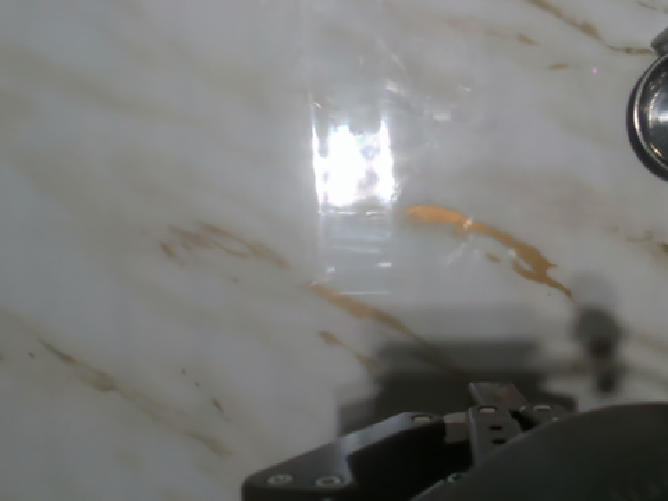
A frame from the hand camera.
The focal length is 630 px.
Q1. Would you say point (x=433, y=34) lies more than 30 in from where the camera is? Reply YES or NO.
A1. NO

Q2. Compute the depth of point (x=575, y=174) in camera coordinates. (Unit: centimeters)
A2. 36.3 cm

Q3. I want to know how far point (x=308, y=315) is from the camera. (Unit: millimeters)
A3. 375 mm

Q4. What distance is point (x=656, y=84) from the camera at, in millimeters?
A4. 355 mm

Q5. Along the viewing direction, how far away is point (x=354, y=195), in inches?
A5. 14.7 in

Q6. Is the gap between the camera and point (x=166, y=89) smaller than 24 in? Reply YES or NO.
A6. YES

